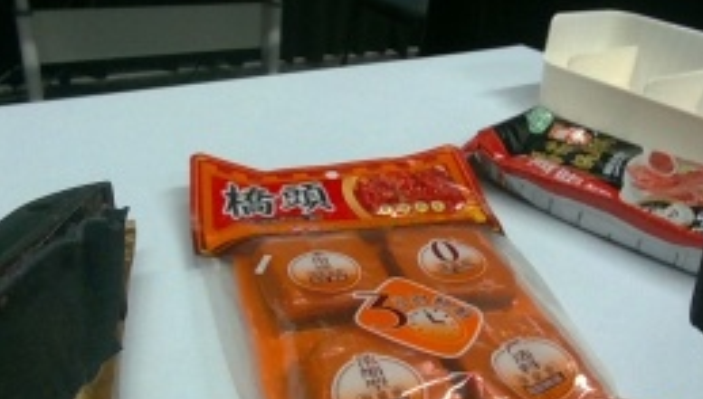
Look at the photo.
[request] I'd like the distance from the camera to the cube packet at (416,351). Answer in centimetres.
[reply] ~23.9 cm
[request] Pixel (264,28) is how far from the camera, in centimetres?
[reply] ~195.3 cm
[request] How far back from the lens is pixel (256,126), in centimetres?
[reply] ~48.1 cm
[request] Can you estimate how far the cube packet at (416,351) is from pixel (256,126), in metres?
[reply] ~0.290 m
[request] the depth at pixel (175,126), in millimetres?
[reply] ~463 mm
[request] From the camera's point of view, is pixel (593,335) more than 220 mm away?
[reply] yes
